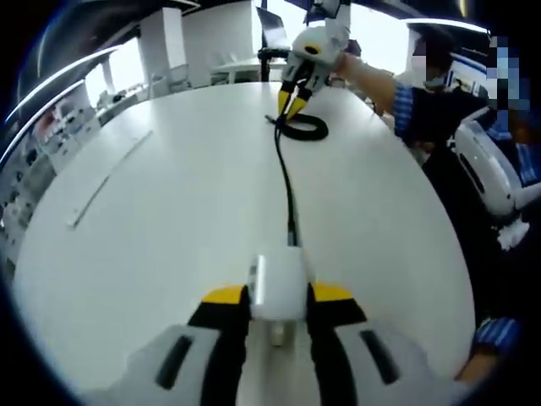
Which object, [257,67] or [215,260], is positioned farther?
[257,67]

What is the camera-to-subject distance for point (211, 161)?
235mm

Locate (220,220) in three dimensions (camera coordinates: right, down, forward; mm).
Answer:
(-53, 17, 169)

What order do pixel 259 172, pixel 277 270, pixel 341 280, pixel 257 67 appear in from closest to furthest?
pixel 277 270 < pixel 341 280 < pixel 259 172 < pixel 257 67

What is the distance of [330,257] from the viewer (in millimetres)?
143

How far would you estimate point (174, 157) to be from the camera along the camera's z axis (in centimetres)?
24.9

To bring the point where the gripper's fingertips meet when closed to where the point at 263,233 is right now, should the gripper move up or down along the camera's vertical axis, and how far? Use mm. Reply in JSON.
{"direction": "up", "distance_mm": 23}

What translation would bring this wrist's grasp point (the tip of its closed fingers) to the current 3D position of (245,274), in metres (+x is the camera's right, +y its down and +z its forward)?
(-0.020, 0.007, 0.010)

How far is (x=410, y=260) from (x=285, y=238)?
13.1 centimetres

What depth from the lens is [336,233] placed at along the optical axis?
158 mm

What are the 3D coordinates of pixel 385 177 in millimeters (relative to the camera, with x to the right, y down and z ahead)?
(157, -36, 213)

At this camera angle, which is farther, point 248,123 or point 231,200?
point 248,123

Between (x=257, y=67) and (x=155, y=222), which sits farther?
(x=257, y=67)

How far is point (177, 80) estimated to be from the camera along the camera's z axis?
2.501 m

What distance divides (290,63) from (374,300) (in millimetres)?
364

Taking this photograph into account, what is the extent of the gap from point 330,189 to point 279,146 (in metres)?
0.107

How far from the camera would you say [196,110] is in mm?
405

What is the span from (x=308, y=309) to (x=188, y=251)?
115mm

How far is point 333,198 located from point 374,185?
67mm

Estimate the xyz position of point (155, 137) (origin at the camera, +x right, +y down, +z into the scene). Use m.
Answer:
(-0.263, -0.146, 0.314)

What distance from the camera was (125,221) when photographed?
0.166m

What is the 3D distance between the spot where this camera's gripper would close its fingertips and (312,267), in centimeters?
3.6

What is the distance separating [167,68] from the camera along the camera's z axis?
2639 mm

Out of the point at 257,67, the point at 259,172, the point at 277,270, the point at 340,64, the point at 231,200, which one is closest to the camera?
the point at 277,270

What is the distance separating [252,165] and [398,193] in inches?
7.78

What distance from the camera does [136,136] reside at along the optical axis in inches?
13.34

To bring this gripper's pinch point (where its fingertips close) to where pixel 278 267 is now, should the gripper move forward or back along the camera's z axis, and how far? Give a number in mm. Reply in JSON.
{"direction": "back", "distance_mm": 20}
